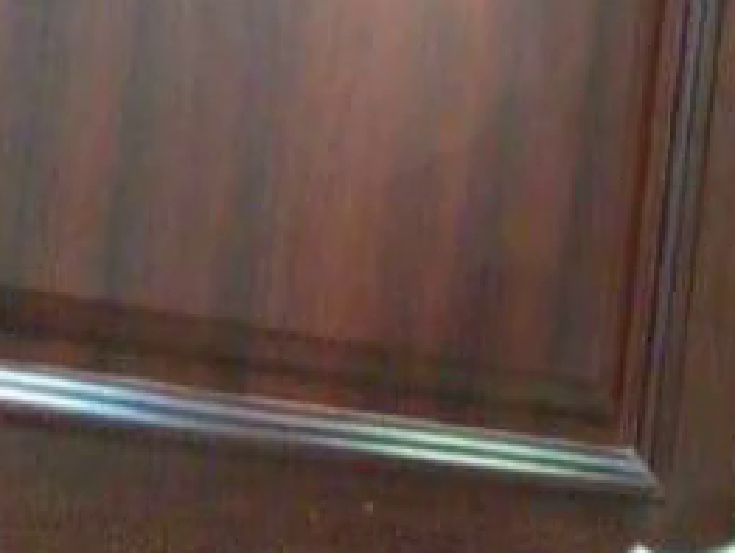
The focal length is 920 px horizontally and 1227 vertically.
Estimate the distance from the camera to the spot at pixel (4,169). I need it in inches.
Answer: 18.2 inches
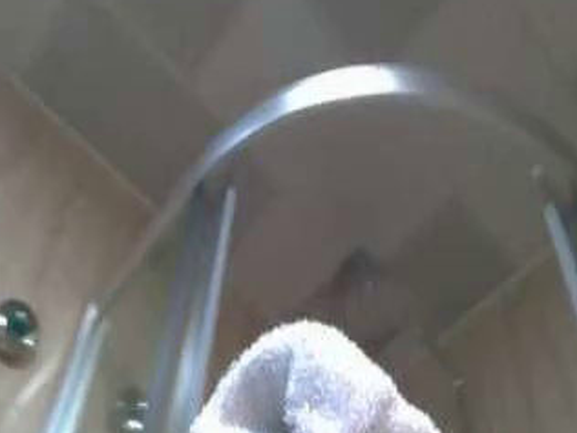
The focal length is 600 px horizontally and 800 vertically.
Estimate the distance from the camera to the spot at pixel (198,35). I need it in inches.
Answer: 54.3 inches
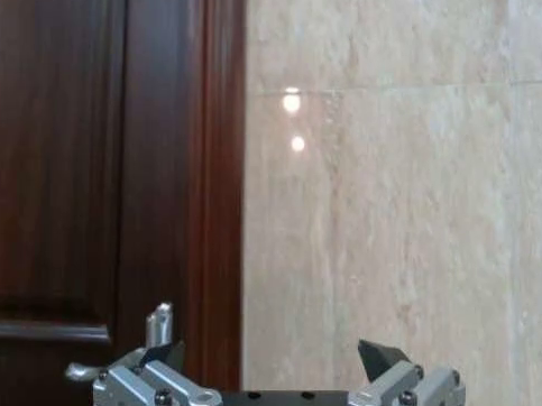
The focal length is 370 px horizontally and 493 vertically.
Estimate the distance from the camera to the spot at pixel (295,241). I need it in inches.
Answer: 14.0 inches
